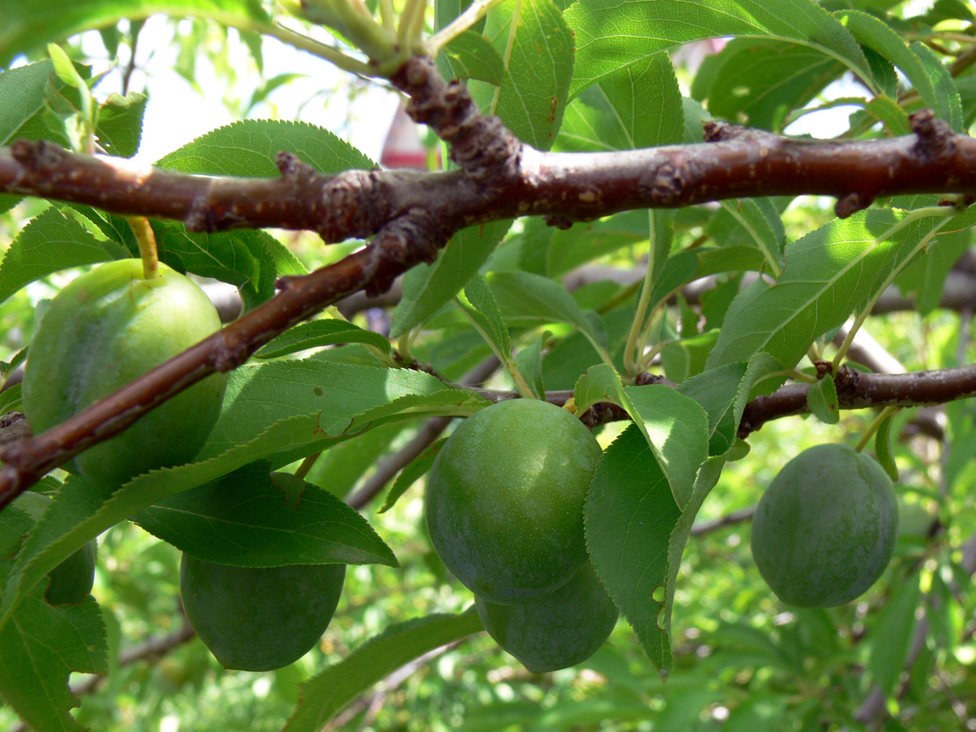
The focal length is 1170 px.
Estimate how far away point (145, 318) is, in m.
0.213
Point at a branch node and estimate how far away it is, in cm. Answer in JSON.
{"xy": [460, 124], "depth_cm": 21.0}
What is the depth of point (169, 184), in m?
0.202
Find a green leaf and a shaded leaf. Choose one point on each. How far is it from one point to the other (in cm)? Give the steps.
Green leaf: at (314, 400), depth: about 24.6 cm
Shaded leaf: at (263, 523), depth: about 24.8 cm
Difference across the image: about 2.9 cm
Depth difference = 24.8 - 24.6 = 0.2 cm
Distance = sqrt(difference across the image^2 + depth difference^2) = sqrt(2.9^2 + 0.2^2) = 2.9 cm
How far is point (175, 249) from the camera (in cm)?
25.3
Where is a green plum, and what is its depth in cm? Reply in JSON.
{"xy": [116, 356], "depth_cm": 21.0}
